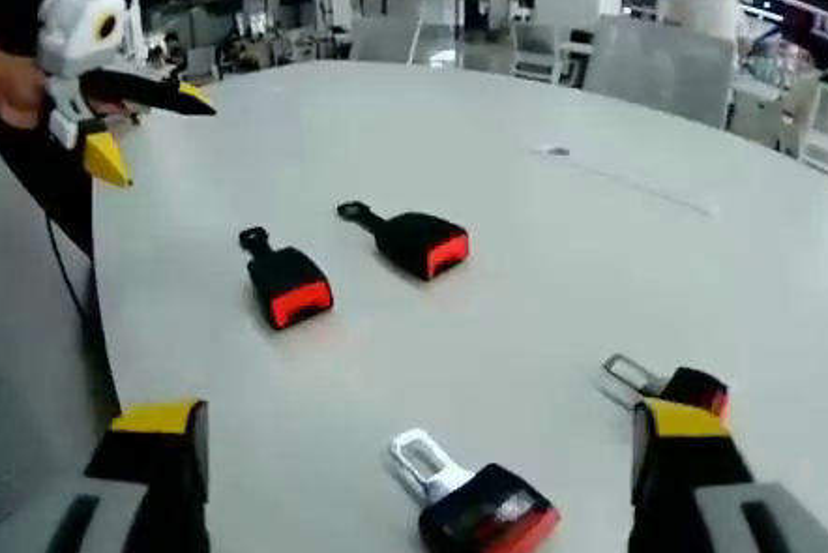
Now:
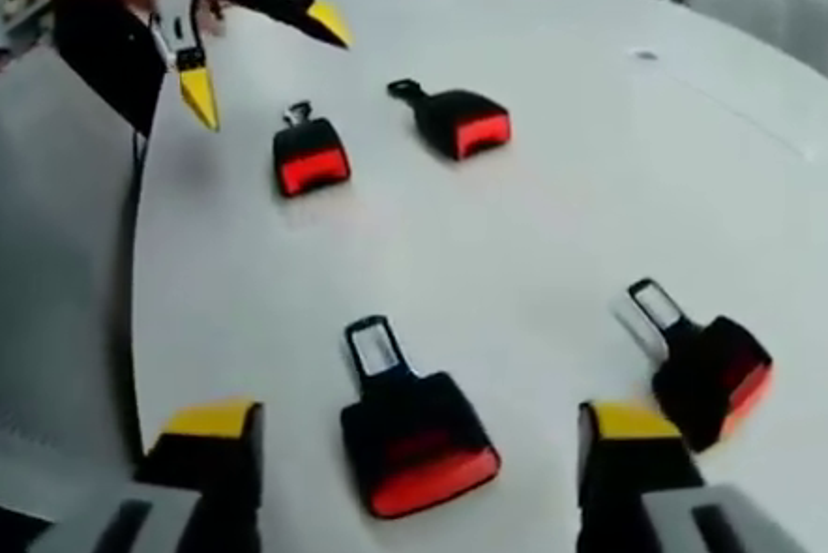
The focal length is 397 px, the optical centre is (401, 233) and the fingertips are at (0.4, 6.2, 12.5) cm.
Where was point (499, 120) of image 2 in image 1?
[459, 240]
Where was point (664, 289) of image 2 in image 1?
[631, 359]
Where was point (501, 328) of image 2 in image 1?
[511, 418]
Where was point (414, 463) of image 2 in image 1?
[496, 536]
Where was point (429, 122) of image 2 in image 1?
[390, 245]
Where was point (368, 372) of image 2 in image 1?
[423, 479]
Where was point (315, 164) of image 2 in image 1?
[301, 296]
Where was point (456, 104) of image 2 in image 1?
[416, 228]
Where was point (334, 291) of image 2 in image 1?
[354, 416]
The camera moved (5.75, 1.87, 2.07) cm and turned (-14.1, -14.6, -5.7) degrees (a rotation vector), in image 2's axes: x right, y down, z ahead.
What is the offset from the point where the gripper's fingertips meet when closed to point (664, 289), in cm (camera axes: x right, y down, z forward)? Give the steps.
Match in image 1: (631, 359)
Lens distortion: significant, but it mostly cancels in the depth
Corrected for the turn = (631, 359) rotated by (14.1, 14.6, 5.7) degrees = (761, 302)
Shift in x = 761 - 664 = 97 px
Pixels from centre = 761 - 401 = 360 px
Depth = (focal length * move right - pixels from centre * move ahead) / shift = (397 * 5.75 - 360 * 2.07) / 97 = (2282.75 - 745.2) / 97 = 1537.55 / 97 = 15.9 cm
Right of the camera ≈ 12.6 cm
Down from the camera ≈ 2.7 cm
From the fingertips = (right, down, depth) - fingertips = (12.6, 2.7, 15.9) - (0.4, 6.2, 12.5) = (12.2, -3.5, 3.4) cm
Between the fingers? no
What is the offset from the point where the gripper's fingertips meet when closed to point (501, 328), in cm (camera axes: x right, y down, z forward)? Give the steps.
Match in image 1: (511, 418)
Lens distortion: significant, but it mostly cancels in the depth
Corrected for the turn = (511, 418) rotated by (14.1, 14.6, 5.7) degrees = (600, 336)
Shift in x = 600 - 501 = 99 px
Pixels from centre = 600 - 401 = 199 px
Depth = (focal length * move right - pixels from centre * move ahead) / shift = (397 * 5.75 - 199 * 2.07) / 99 = (2282.75 - 411.93) / 99 = 1870.82 / 99 = 18.9 cm
Right of the camera ≈ 4.9 cm
Down from the camera ≈ 4.8 cm
From the fingertips = (right, down, depth) - fingertips = (4.9, 4.8, 18.9) - (0.4, 6.2, 12.5) = (4.5, -1.4, 6.4) cm
Between the fingers? no
